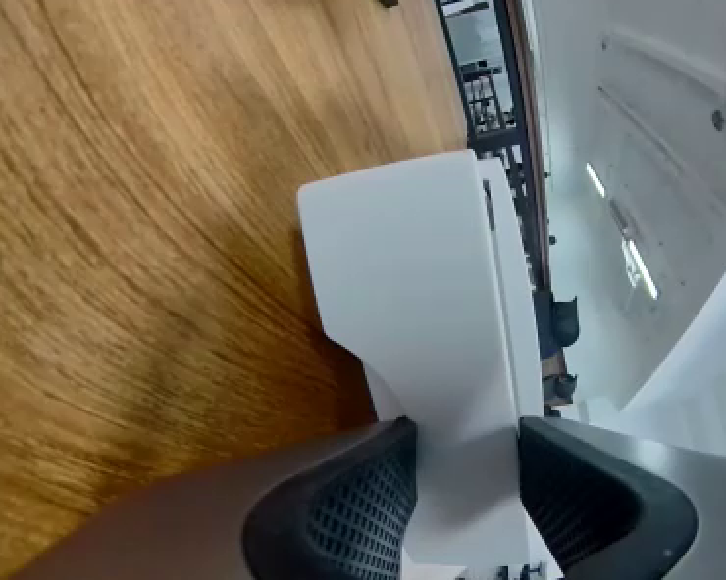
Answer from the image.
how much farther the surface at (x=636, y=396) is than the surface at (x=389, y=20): 243.0 cm.
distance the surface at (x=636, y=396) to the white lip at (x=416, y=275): 456.4 cm.
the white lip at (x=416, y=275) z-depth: 9.4 cm.
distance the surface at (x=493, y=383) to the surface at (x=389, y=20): 34.7 cm.
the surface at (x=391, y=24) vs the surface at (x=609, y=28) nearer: The surface at (x=391, y=24).
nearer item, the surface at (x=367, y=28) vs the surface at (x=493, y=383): The surface at (x=493, y=383).
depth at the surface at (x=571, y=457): 5.6 cm.
